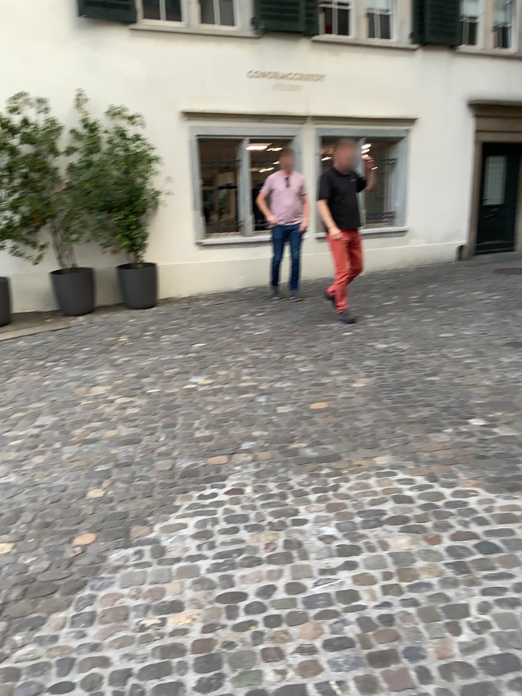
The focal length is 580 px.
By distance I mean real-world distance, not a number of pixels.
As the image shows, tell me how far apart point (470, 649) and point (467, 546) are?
557 mm

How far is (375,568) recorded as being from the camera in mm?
2281

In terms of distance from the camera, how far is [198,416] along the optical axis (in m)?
3.94

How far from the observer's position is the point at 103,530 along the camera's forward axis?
8.77 feet

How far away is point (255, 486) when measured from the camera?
9.77 feet

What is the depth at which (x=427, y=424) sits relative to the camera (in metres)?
3.59

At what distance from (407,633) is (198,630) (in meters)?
0.72

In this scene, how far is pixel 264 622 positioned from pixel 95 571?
0.78 m

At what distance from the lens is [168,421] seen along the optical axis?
388cm

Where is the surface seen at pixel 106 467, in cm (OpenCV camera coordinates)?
(-88, 69, 327)

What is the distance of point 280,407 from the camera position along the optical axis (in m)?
4.00

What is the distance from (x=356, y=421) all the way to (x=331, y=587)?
161 cm

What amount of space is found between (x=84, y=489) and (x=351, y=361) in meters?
2.53

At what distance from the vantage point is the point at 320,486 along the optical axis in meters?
2.94

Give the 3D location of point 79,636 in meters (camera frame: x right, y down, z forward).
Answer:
(-0.65, 1.02, 2.05)

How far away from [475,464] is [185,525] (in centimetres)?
154

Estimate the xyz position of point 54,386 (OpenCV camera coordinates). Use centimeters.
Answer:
(-169, 33, 471)

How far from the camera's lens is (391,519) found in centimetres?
260
